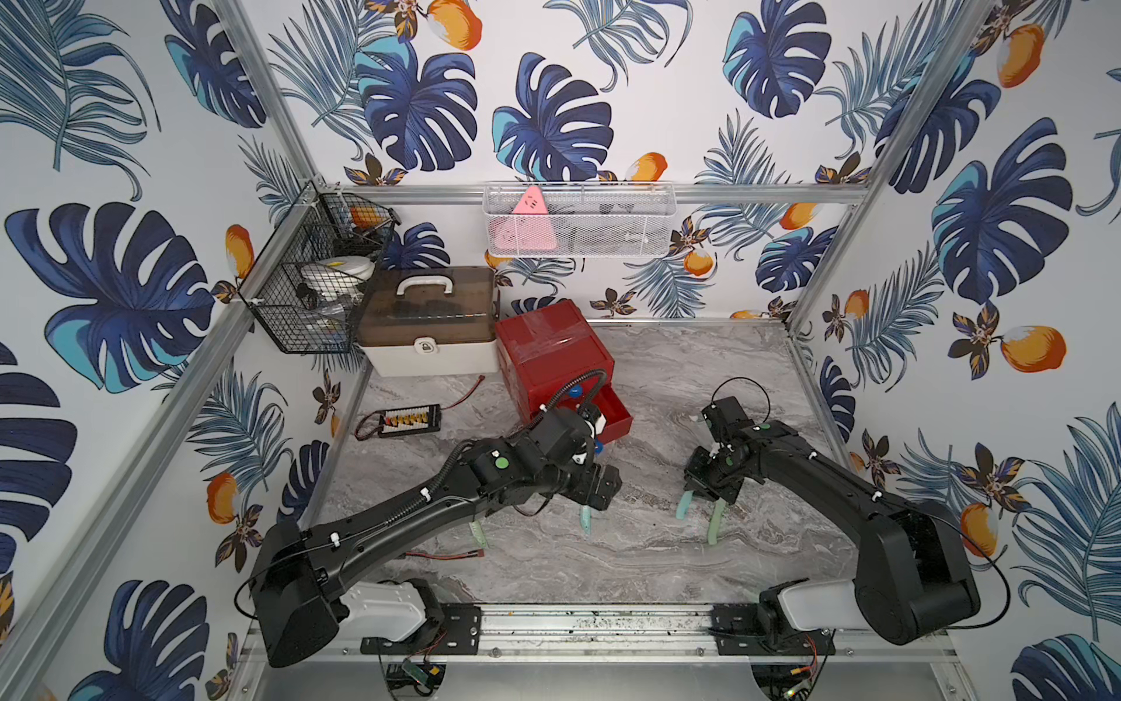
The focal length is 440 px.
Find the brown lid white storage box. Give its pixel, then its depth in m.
(427, 321), 1.021 m
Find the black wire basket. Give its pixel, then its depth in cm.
(309, 292), 84.5 cm
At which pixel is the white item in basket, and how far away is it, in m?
(342, 279), 0.817 m
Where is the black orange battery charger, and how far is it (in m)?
(409, 420), 1.013 m
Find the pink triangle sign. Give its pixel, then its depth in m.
(532, 204), 0.901 m
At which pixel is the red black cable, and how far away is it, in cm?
(479, 552), 84.7 cm
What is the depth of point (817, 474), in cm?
54.4
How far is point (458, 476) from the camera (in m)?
0.504
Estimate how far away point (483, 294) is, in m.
0.994
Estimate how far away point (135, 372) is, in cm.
55.6
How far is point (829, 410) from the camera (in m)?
1.113
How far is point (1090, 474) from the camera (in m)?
0.547
